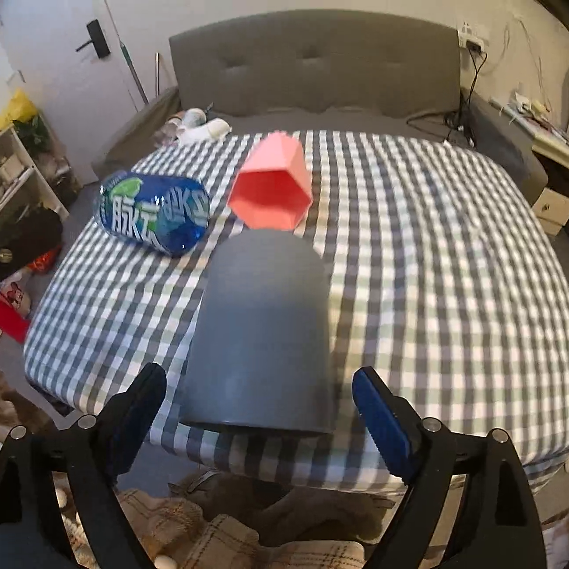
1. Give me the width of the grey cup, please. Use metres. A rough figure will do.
0.06
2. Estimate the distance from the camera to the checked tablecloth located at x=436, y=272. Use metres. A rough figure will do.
0.18
